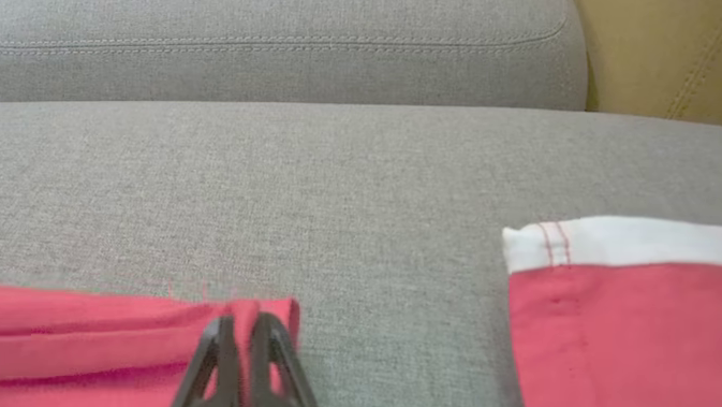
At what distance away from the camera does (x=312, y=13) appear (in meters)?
0.429

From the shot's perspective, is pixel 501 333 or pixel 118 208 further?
pixel 118 208

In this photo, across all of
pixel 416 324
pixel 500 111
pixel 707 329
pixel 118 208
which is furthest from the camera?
pixel 500 111

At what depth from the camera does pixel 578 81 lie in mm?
467

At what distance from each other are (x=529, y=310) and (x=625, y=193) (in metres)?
0.115

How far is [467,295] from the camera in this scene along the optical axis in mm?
192

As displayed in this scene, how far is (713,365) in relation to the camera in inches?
5.44

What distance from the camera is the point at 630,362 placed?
0.144 metres

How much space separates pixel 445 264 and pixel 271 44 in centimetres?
27.7

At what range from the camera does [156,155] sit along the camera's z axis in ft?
0.802

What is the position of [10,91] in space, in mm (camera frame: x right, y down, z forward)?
(-293, -99, 412)

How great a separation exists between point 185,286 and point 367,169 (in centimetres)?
10.4

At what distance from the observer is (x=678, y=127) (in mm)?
326

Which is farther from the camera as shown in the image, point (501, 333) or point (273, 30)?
point (273, 30)

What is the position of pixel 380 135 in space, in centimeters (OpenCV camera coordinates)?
(0.8, -3.3, 27.8)

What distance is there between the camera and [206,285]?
0.179 meters

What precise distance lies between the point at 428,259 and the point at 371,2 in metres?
0.290

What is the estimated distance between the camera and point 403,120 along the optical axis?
11.82 inches

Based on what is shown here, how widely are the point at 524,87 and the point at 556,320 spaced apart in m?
0.315

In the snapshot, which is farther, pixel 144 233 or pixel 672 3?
pixel 672 3

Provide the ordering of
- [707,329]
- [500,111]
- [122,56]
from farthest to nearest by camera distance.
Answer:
[122,56], [500,111], [707,329]

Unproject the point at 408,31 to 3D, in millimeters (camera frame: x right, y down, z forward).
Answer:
(31, -124, 430)

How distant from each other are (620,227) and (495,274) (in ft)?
0.140
